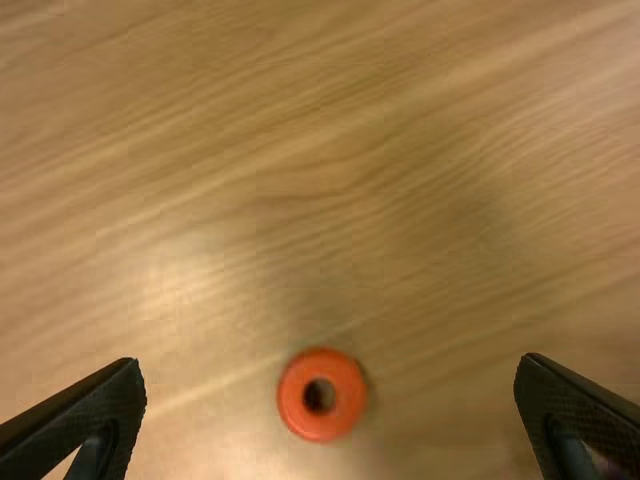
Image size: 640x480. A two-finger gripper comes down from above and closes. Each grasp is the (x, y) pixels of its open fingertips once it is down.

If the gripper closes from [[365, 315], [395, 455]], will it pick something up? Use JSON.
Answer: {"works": false, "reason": "slips"}

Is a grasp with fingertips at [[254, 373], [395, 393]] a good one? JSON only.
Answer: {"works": true}

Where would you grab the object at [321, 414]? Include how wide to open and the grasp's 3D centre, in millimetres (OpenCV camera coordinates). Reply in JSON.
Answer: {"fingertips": [[263, 368], [384, 412]], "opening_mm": 62, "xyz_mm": [0, 74, 190]}

